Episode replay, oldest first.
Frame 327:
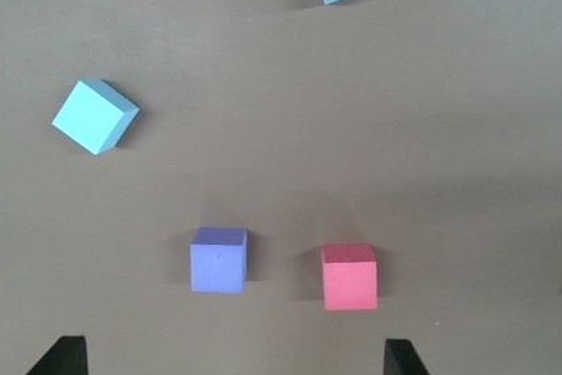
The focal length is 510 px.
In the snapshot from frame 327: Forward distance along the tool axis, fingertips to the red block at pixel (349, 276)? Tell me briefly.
41.1 cm forward.
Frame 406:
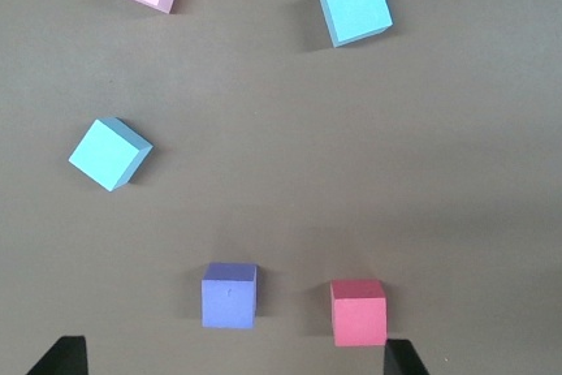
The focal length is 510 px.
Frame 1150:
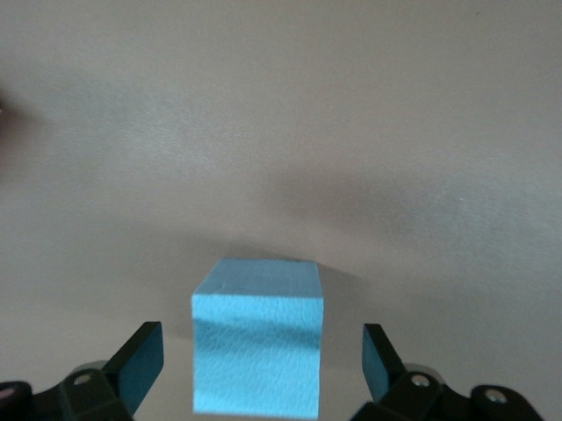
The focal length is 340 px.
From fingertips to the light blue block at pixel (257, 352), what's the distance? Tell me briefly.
1.0 cm.
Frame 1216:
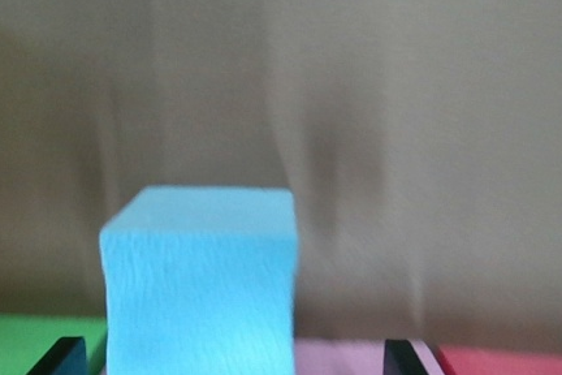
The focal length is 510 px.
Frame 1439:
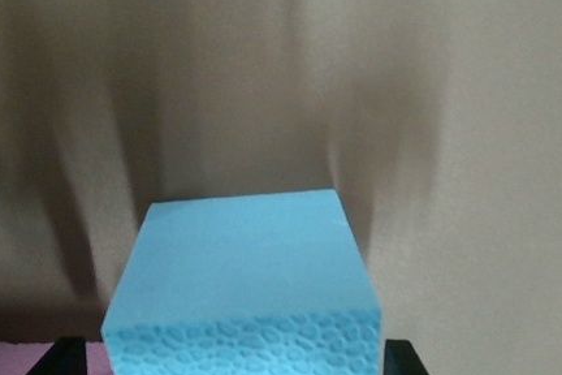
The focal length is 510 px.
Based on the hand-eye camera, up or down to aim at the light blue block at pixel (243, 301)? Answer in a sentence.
Shift up, then it points at the light blue block at pixel (243, 301).
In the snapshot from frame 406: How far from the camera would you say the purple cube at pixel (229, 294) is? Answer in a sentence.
The purple cube at pixel (229, 294) sits about 59.2 cm away.
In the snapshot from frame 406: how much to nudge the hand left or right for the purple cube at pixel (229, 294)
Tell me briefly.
About 3.4 cm to the left.
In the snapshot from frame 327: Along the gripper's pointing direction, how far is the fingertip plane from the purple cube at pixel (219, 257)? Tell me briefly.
41.8 cm forward.
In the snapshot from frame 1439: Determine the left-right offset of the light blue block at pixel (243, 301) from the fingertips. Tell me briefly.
0.5 cm to the right, roughly.
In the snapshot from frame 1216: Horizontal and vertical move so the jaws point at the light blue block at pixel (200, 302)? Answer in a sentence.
Shift it 0.9 cm to the left and 2.7 cm up.
